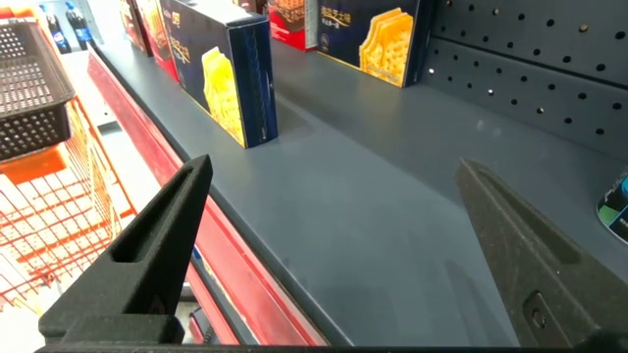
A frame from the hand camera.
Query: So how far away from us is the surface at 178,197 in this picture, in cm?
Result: It's roughly 9.7 centimetres from the lens.
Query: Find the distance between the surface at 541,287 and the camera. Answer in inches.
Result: The surface at 541,287 sits about 3.0 inches away.
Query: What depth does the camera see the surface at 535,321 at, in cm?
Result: It's roughly 7.9 centimetres from the lens.
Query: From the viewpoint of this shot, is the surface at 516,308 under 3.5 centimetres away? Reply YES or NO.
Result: NO
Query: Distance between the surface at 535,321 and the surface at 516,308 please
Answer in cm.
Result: 0.7 centimetres
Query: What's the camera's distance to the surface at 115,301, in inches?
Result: I'd estimate 2.5 inches.
